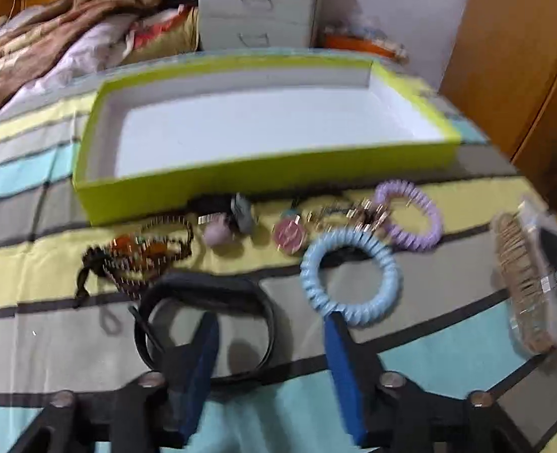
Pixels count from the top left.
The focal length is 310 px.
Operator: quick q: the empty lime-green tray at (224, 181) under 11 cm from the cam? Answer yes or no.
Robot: No.
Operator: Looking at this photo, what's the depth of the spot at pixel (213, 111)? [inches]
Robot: Roughly 9.9 in.
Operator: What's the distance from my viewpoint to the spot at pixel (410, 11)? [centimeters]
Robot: It's about 104.7 cm away.
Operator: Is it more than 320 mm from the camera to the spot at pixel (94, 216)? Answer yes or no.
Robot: No.
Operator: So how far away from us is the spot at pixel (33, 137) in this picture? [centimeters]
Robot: The camera is 22.6 cm from the spot at pixel (33, 137).
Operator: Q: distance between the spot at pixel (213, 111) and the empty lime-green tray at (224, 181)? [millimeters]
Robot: It's about 112 mm.
